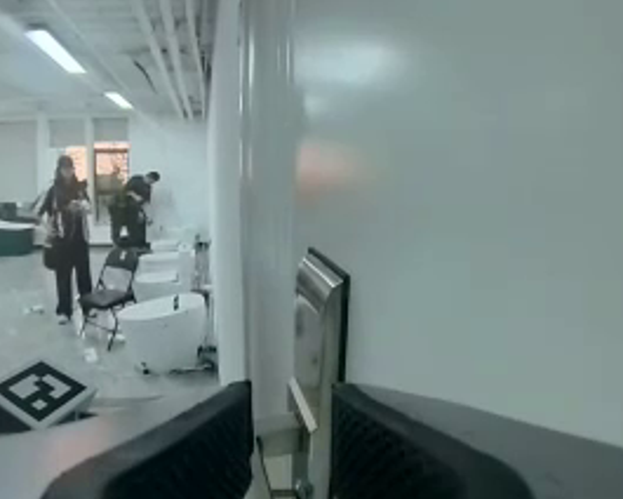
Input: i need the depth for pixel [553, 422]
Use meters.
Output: I'd estimate 0.073 meters.
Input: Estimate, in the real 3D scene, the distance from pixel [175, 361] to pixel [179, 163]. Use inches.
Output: 93.5 inches or so.
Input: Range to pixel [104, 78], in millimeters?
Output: It's about 2978 millimeters away.
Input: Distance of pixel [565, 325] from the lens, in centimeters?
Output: 7.1 centimeters or so.
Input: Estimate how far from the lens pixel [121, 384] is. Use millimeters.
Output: Close to 2304 millimeters.
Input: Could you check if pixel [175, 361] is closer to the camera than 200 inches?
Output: Yep
